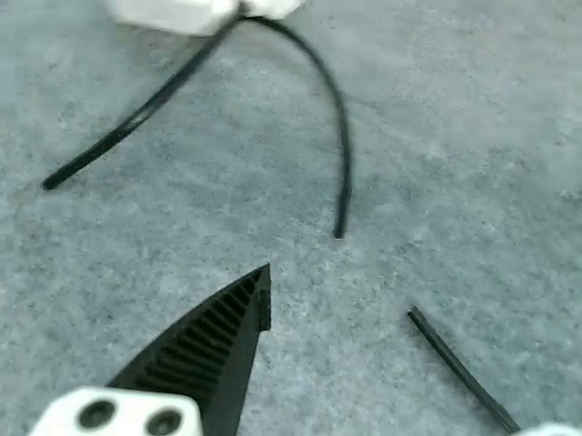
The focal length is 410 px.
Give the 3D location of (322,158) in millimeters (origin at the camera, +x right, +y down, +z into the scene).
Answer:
(14, -27, 183)

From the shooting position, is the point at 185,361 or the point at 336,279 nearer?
the point at 185,361

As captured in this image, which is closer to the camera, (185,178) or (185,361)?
(185,361)

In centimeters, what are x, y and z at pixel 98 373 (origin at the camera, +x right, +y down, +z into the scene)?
(-8.0, 6.5, 17.1)

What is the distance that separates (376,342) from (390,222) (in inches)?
1.99

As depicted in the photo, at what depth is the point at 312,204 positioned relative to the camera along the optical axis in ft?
0.59

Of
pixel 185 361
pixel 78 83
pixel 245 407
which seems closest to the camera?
pixel 185 361

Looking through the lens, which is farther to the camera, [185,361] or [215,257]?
[215,257]

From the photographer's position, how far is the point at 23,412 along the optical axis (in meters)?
0.17

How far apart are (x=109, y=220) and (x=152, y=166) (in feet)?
0.10

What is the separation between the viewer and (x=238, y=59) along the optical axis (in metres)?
0.19

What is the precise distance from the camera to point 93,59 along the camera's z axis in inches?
7.73

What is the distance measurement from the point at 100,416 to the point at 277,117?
0.14 meters

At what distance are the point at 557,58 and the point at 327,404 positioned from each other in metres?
0.18

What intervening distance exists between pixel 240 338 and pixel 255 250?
0.239ft

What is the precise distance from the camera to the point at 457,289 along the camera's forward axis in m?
0.17

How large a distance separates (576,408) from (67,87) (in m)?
0.26

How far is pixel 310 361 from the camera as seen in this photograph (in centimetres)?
16.7

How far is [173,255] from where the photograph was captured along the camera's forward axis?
17.9 cm

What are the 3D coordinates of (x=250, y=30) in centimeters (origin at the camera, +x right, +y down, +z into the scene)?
(-1.9, -8.9, 19.5)

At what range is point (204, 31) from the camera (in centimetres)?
19.0

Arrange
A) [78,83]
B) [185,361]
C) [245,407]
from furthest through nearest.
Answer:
[78,83] → [245,407] → [185,361]

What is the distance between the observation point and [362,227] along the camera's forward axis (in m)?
0.18
